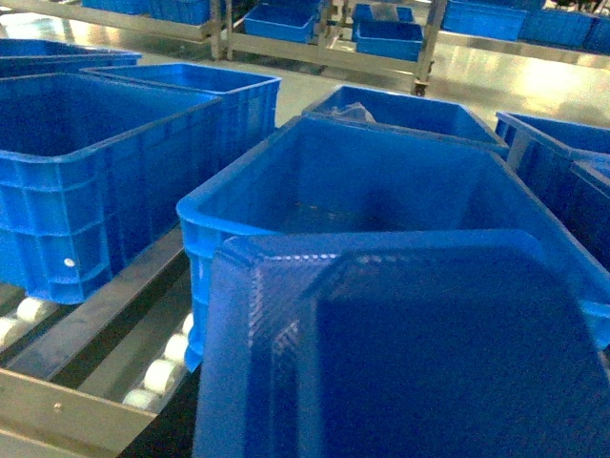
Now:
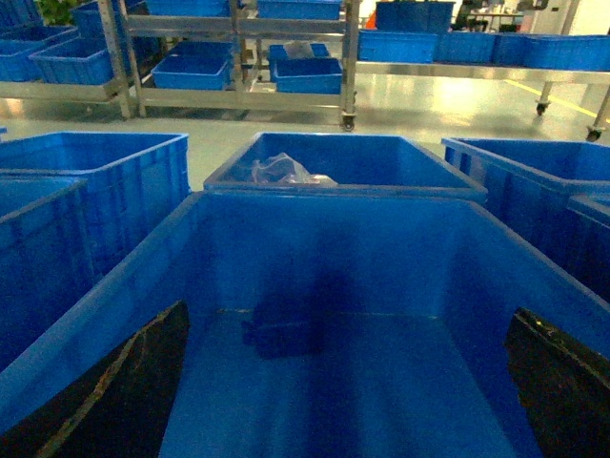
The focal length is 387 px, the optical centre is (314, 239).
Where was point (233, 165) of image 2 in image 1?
[320, 104]
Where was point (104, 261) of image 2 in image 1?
[219, 160]
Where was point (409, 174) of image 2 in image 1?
[459, 136]
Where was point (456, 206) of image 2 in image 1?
[480, 153]
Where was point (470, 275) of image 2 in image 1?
[478, 201]
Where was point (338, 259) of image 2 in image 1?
[387, 180]
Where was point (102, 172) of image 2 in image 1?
[228, 95]
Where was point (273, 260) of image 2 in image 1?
[340, 174]
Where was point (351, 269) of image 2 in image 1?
[395, 190]
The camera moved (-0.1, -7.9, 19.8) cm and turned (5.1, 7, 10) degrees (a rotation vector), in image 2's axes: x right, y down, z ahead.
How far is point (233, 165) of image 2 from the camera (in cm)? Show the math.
In image 1: (320, 104)
Lens distortion: small
Corrected for the turn = (320, 104) rotated by (-5.1, -7, -10) degrees = (253, 145)
Disparity in x = 253 - 233 = 20 px
Pixels from centre = 253 - 314 = -61 px
Depth = (focal length · move right - pixels from centre · move ahead) / disparity = (387 · (-0.1) - (-61) · 19.8) / 20 = (-38.7 - (-1207.8)) / 20 = 1169.1 / 20 = 58.5 cm
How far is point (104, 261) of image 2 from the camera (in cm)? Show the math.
In image 1: (219, 160)
Lens distortion: small
Corrected for the turn = (219, 160) rotated by (-5.1, -7, -10) degrees = (159, 215)
Disparity in x = 159 - 104 = 55 px
Pixels from centre = 159 - 314 = -155 px
Depth = (focal length · move right - pixels from centre · move ahead) / disparity = (387 · (-0.1) - (-155) · 19.8) / 55 = (-38.7 - (-3069)) / 55 = 3030.3 / 55 = 55.1 cm
